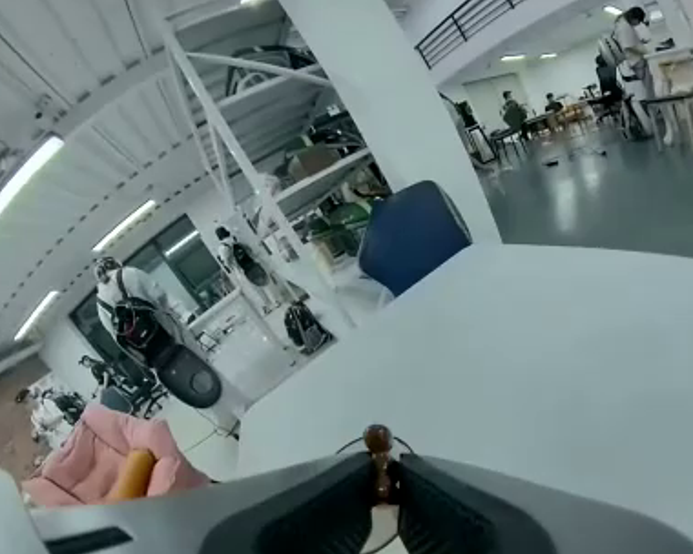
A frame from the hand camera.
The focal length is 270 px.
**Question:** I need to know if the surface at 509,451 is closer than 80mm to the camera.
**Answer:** no

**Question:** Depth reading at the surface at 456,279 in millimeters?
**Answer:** 500

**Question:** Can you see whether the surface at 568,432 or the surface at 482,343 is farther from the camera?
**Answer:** surface at 482,343

